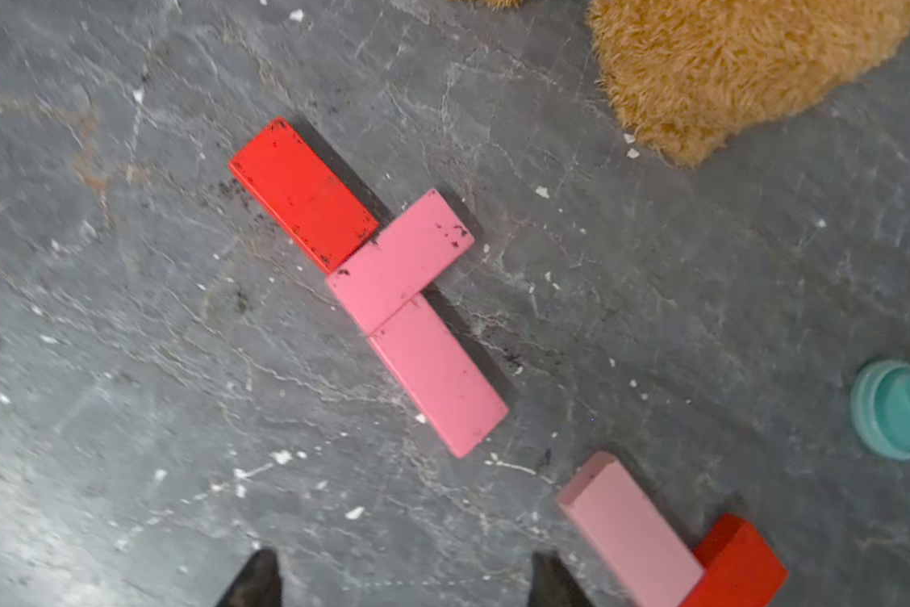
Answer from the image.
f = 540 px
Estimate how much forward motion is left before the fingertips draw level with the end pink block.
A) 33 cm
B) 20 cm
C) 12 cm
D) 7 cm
C) 12 cm

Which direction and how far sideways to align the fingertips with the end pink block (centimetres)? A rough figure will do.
right 1 cm

